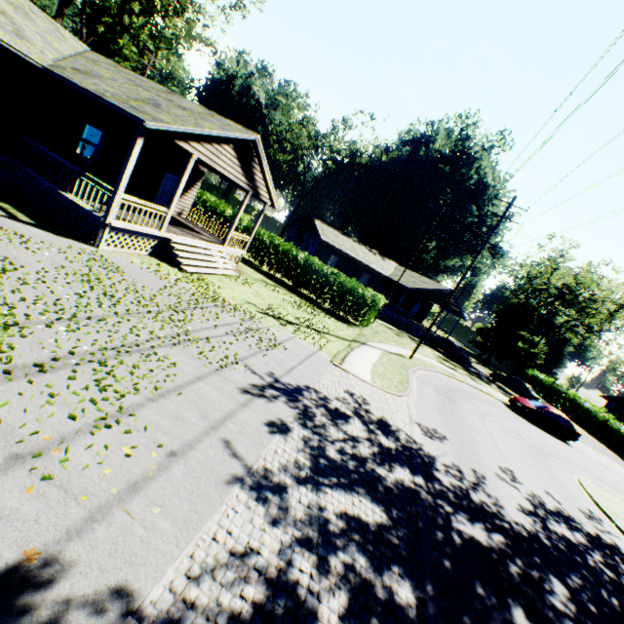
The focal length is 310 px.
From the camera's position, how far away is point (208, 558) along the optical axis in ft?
12.1

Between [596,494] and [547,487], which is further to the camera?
[596,494]

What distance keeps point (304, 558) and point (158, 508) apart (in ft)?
6.73

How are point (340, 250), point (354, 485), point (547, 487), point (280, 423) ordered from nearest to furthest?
point (354, 485)
point (280, 423)
point (547, 487)
point (340, 250)

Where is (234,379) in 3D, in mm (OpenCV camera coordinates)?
(-1889, 1652, 7605)

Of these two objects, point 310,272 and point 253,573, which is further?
point 310,272

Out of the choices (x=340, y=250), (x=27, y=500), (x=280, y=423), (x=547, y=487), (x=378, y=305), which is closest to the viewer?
(x=27, y=500)

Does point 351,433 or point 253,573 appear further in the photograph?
point 351,433

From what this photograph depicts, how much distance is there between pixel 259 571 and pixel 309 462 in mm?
2428

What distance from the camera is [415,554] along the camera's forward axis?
5383 millimetres

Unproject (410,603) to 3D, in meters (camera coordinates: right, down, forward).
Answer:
(1.42, 4.18, 4.48)

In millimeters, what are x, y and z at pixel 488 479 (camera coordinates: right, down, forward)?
(5610, 5301, 9891)

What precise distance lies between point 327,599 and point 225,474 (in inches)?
83.6

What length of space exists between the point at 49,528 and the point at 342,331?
16161 mm

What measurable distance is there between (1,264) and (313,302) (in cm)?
1711

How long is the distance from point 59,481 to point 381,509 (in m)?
5.16

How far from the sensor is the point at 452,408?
15.6 m

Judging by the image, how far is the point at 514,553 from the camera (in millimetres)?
6930

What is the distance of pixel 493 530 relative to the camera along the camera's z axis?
7.33m

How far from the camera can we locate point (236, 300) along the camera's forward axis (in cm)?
1353

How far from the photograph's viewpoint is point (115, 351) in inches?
247

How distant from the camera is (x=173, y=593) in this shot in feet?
10.6

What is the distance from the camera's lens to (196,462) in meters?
4.84
